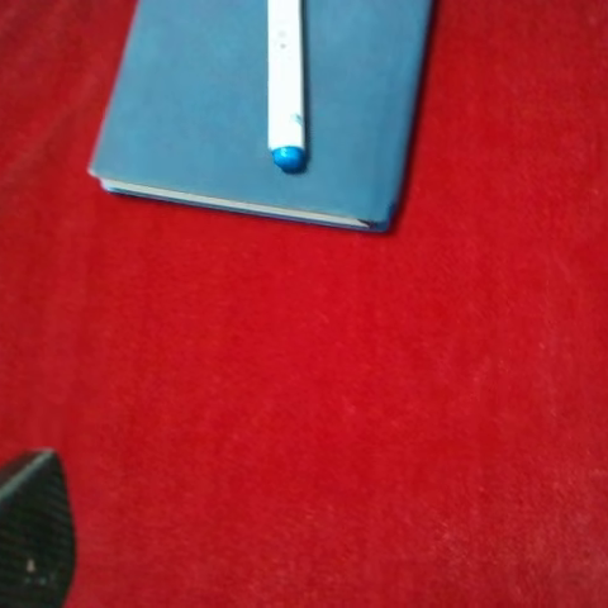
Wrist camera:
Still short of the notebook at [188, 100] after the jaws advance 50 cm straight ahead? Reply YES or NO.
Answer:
NO
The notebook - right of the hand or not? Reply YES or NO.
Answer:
NO
